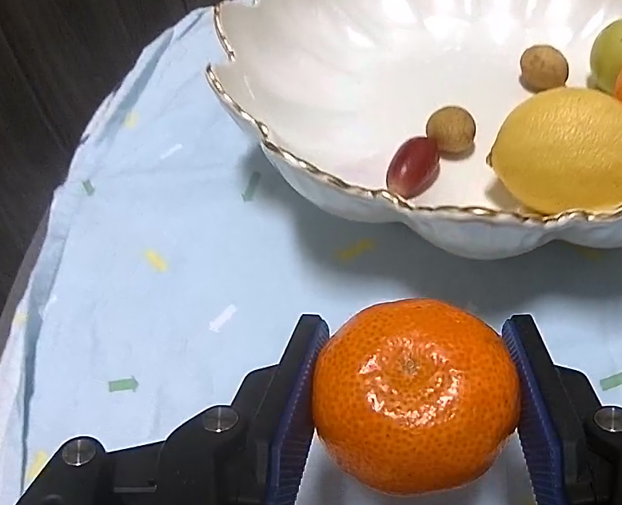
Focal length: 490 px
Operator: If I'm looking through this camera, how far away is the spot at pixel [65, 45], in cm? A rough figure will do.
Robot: Depth: 73 centimetres.
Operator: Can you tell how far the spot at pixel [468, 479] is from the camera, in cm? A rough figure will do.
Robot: 9 centimetres from the camera.
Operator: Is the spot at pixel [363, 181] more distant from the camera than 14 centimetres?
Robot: Yes
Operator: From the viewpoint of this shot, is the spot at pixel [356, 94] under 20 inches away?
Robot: Yes
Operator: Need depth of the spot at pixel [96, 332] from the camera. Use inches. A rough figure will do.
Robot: It's roughly 8 inches from the lens.
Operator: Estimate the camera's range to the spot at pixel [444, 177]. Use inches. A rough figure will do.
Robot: 8 inches or so.
